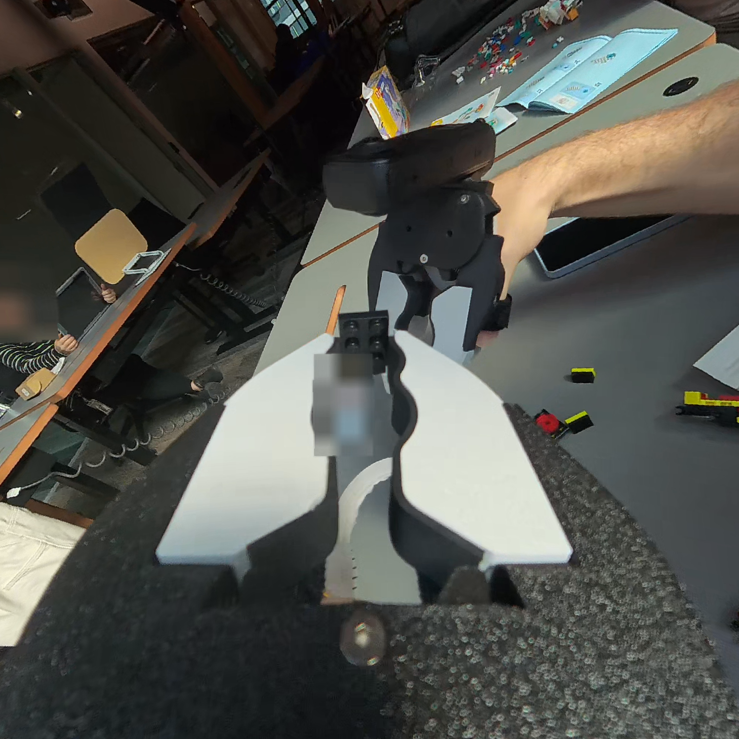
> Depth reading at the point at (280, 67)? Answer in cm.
~495 centimeters
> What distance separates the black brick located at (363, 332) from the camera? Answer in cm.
~13 centimeters
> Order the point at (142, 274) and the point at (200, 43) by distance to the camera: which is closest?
the point at (142, 274)
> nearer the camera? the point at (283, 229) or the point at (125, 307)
the point at (125, 307)
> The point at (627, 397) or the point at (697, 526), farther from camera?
the point at (627, 397)
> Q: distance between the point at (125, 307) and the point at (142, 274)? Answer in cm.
~36 centimeters
